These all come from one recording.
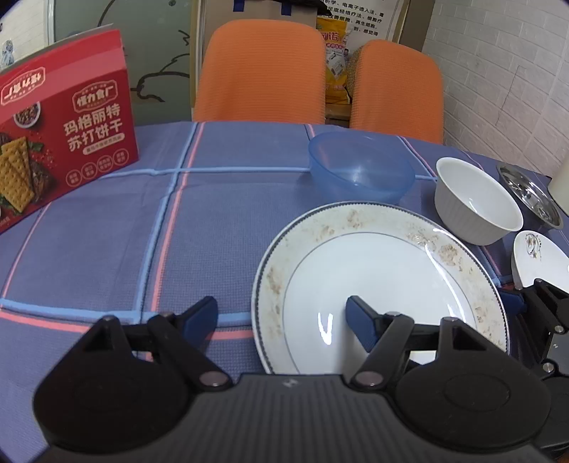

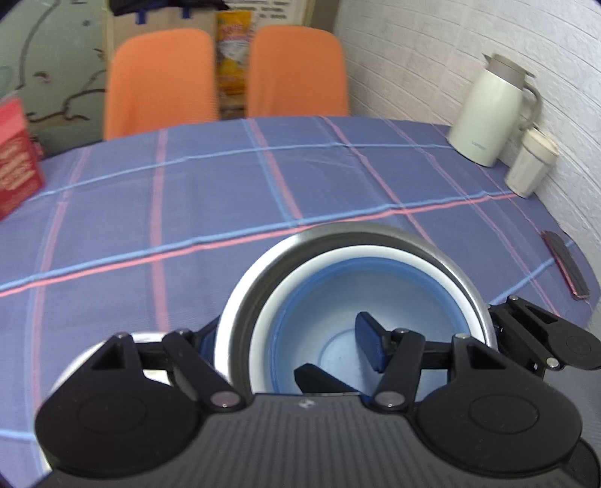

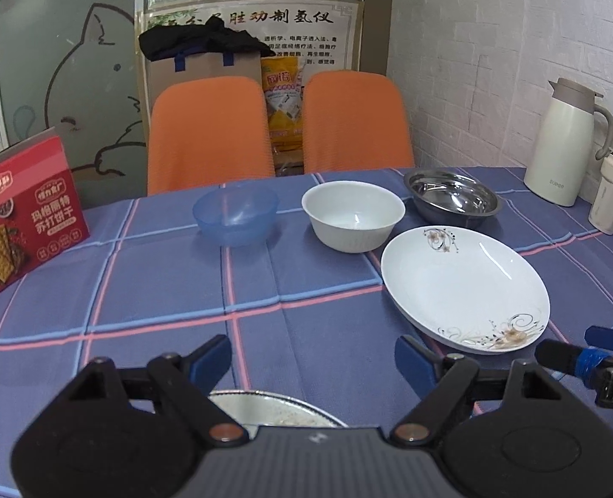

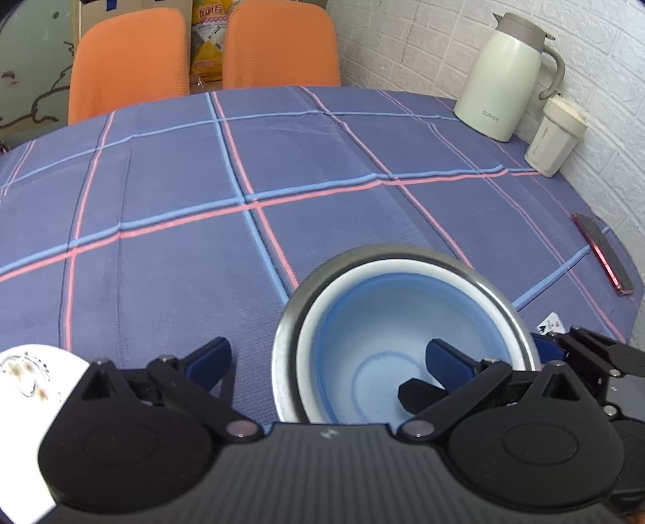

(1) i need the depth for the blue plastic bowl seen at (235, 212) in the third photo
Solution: The blue plastic bowl seen at (235, 212) in the third photo sits about 39.5cm away.
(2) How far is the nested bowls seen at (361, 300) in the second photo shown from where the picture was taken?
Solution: It's roughly 14.7cm from the lens.
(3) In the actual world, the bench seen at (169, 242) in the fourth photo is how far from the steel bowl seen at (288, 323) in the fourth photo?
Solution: approx 12.7cm
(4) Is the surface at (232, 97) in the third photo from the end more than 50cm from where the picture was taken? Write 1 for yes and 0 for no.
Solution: 1
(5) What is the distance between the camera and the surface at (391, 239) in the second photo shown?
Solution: The camera is 14.1cm from the surface at (391, 239) in the second photo shown.
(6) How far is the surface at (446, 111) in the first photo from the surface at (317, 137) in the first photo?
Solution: Close to 103.0cm.
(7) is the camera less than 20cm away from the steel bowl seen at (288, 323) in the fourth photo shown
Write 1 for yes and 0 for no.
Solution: 1
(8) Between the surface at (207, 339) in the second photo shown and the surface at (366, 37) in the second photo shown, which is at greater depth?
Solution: the surface at (366, 37) in the second photo shown
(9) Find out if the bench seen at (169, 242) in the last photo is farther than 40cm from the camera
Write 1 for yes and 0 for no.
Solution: 0
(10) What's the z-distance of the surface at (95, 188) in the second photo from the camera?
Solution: About 28.9cm.
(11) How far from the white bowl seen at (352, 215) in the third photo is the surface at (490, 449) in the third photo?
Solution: Roughly 35.7cm in a straight line.
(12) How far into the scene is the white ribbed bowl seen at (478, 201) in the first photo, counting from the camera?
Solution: Depth: 25.7cm.
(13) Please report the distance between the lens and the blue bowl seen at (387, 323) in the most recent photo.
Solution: It's 15.0cm away.
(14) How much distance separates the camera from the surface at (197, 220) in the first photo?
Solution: Close to 20.1cm.
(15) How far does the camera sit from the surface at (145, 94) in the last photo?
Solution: Its depth is about 57.7cm.
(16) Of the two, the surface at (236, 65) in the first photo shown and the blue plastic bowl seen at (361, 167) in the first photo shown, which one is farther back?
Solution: Farther: the surface at (236, 65) in the first photo shown
